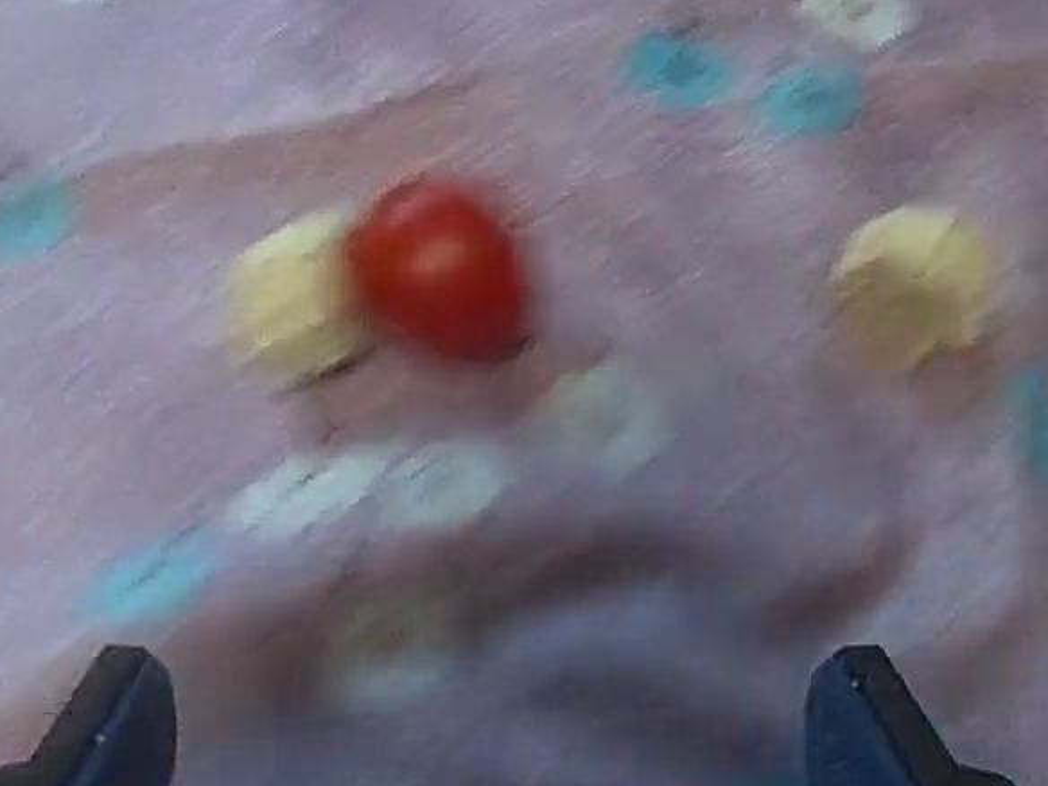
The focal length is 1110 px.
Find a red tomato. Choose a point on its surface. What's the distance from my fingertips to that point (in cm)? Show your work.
Where the fingertips would meet: at (482, 658), depth ≈ 13.1 cm
Red tomato: at (436, 264), depth ≈ 17.3 cm
Forward = object depth − fingertip depth = 17.3 − 13.1 = 4.2 cm
Right of the fingertips ≈ -0.7 cm
Down from the fingertips ≈ -5.2 cm
Distance = √(forward² + right² + down²) = √(4.2² + (-0.7)² + (-5.2)²) = 6.7 cm
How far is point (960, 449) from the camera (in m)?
0.18
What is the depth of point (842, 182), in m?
0.21
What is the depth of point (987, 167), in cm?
21.4
